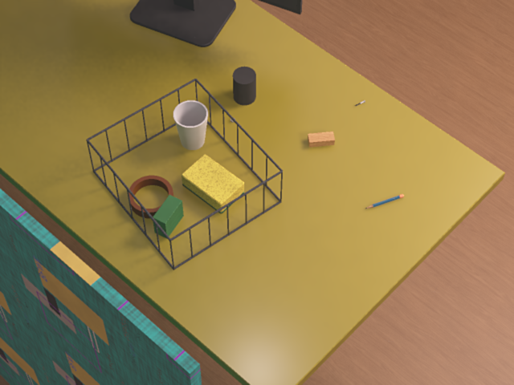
[request] Find the real distance, not the image one, between the cylinder near (244, 86) and the spot at (283, 26). (Unit: metres) Number only.
[reply] 0.27
[request] What depth would a depth sensor at the camera report for the spot at (320, 82) in metres? Number only.
[reply] 2.42
[request] Now find how far the spot at (160, 173) is from the cup near (191, 123). (Unit: metres) Number only.
[reply] 0.13
[request] I want to know how far the box near (169, 215) is from the spot at (320, 82). (Unit: metres) Number only.
[reply] 0.52
[request] What's the distance between the sponge near (212, 183) and the spot at (380, 315) in metres? Number only.
[reply] 0.84
[request] Camera-to-box near (169, 215) range in metres? Number only.
[reply] 2.15
[request] What's the z-distance of the sponge near (212, 183) from the camera in metres? Number only.
[reply] 2.22
